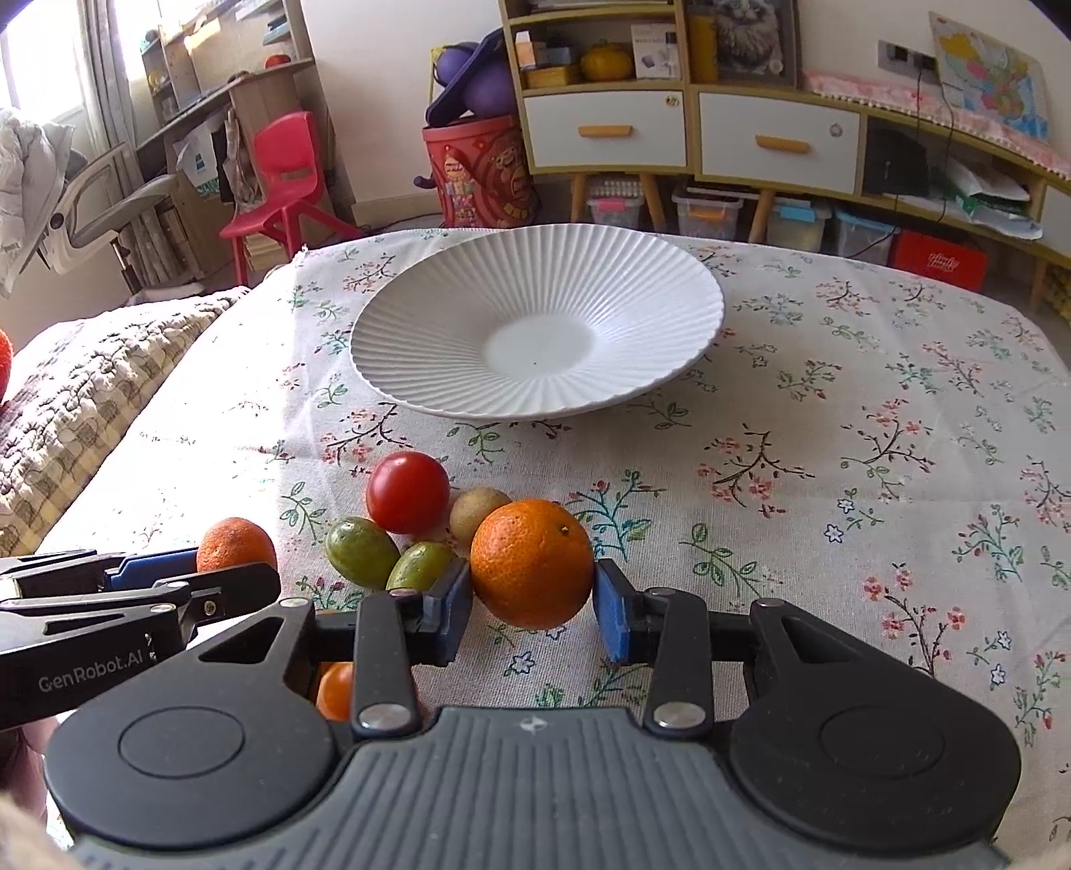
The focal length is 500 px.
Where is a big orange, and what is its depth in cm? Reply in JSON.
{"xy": [529, 557], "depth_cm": 12.8}
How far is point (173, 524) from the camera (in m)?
0.241
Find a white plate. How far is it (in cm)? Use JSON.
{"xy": [559, 318], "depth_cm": 31.2}
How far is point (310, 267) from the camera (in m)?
0.435
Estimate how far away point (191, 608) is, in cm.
12.2
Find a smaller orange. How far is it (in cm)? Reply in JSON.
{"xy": [232, 542], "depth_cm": 16.7}
